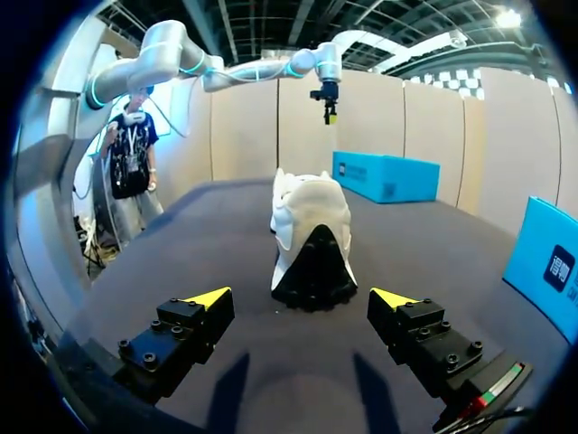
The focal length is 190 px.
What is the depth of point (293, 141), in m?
1.688
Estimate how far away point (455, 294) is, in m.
0.170
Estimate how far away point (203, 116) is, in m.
1.603
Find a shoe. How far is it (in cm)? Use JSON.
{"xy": [313, 276], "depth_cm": 17.1}
